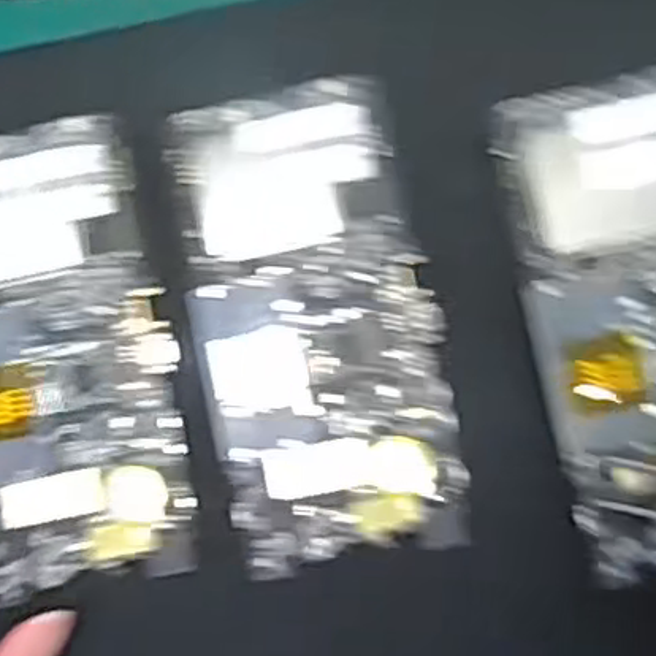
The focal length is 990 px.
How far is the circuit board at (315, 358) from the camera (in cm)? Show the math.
Edge pixels: (290, 86), (381, 548)
Physical span ≈ 15.4 cm
Apparent span = √((381 − 290)² + (548 − 86)²) = 471 px
Distance from the camera = focal length × physical span ÷ apparent span = 990 × 15.4 ÷ 471 = 32.4 cm
